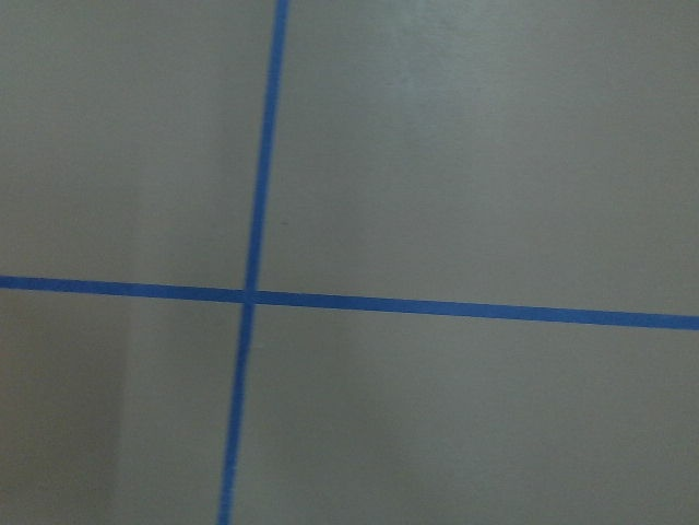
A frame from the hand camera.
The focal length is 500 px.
> Estimate the real-world distance between the spot at (x=187, y=462) and the spot at (x=72, y=406). Give it in mm. Just the number.
94
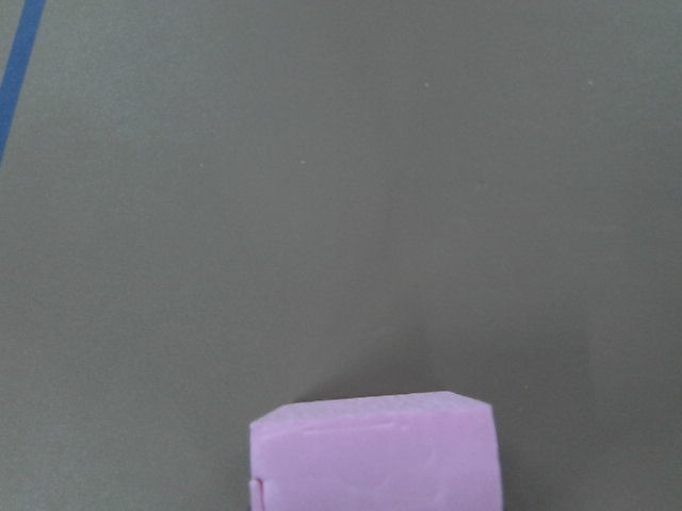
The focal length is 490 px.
> Estimate the real-world distance between the spot at (x=642, y=406) and the spot at (x=624, y=325). Give it in mm. Just the number.
30
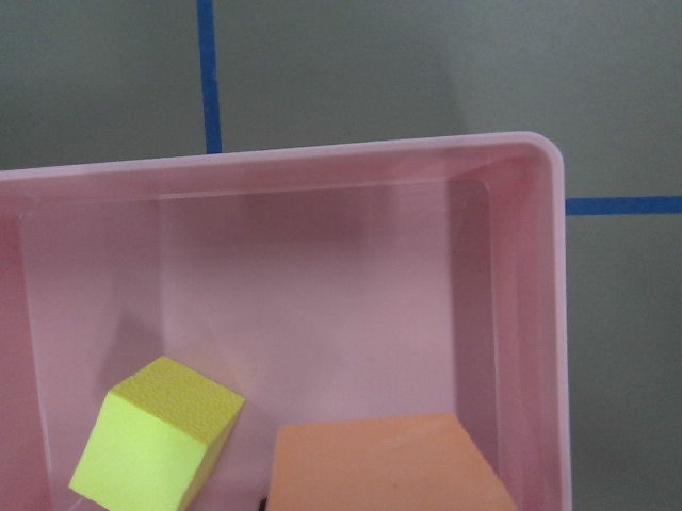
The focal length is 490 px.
> Estimate the real-world distance between the spot at (x=70, y=60) and the spot at (x=328, y=81). Give it in mm. Just the number.
162
